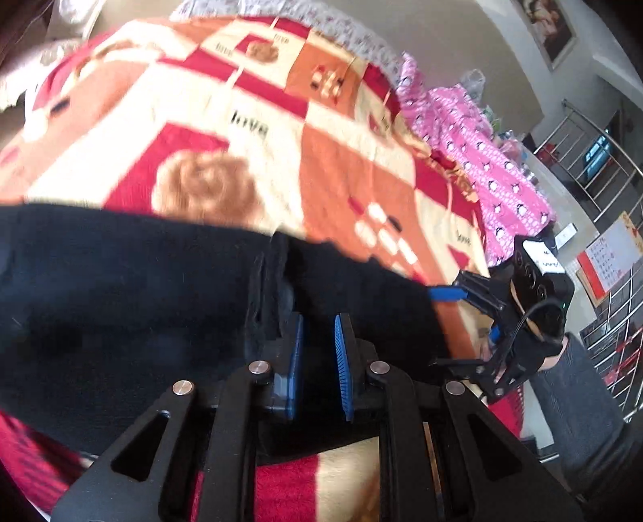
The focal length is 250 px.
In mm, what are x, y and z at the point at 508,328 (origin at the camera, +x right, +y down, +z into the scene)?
(189, 68, 192)

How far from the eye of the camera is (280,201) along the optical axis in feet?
0.825

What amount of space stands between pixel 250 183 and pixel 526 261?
11.16 inches

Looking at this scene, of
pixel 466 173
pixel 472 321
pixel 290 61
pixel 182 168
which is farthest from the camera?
pixel 466 173

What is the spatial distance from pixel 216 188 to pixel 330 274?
0.137m

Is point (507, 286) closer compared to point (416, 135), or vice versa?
point (507, 286)

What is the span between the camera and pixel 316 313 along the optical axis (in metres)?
0.144

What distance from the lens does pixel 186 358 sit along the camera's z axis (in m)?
0.104

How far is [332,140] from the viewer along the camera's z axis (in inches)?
14.16

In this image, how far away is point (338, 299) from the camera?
15.6 cm

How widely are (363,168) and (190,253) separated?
32.5cm

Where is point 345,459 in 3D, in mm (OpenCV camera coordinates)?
(17, 135, 129)

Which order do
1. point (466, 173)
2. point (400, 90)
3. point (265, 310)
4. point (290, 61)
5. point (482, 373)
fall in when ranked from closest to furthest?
point (265, 310), point (482, 373), point (290, 61), point (400, 90), point (466, 173)

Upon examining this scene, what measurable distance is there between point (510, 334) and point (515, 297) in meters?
0.039

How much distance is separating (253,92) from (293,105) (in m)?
0.068

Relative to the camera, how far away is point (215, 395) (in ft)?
0.203

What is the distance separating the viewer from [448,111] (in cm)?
110.0

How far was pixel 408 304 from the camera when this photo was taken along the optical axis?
7.99 inches

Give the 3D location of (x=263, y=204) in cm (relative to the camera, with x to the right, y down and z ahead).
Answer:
(-5.6, -5.5, 23.5)

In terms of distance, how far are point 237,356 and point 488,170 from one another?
49.31 inches

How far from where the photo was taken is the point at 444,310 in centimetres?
30.6

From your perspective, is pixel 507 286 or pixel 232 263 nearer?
pixel 232 263
